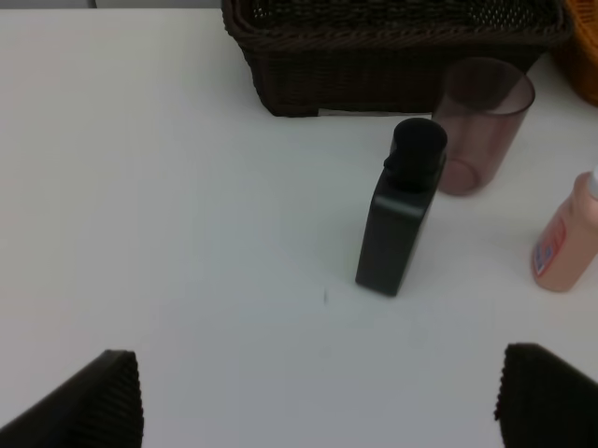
(1) Is the distance from the camera to the spot at pixel <233, 323> smaller than the distance from the camera to the spot at pixel <51, 105>? Reply YES or NO.
Solution: YES
(2) what is distance of the spot at pixel <449, 299> to the camera
Solution: About 431 millimeters.
(3) what is distance between the spot at pixel <233, 323> and the spot at pixel <497, 293>
Solution: roughly 201 millimeters
(4) In this image, is the spot at pixel <206, 357> over 210 millimeters away from the camera? Reply YES or NO.
Solution: YES
(5) Which has the lower depth value, the spot at pixel <465, 140> or the spot at pixel <214, 66>?
Solution: That would be the spot at pixel <465, 140>.
(6) From where this photo was taken, how far away is the spot at pixel <497, 293>?
Solution: That's 436 millimeters.
(7) If you measured straight from the spot at pixel <206, 357> to the spot at pixel <465, 140> with a ruler, what would you get?
Solution: Approximately 253 millimeters.
(8) The spot at pixel <214, 66> is how far from the spot at pixel <449, 299>?
Solution: I get 349 millimeters.
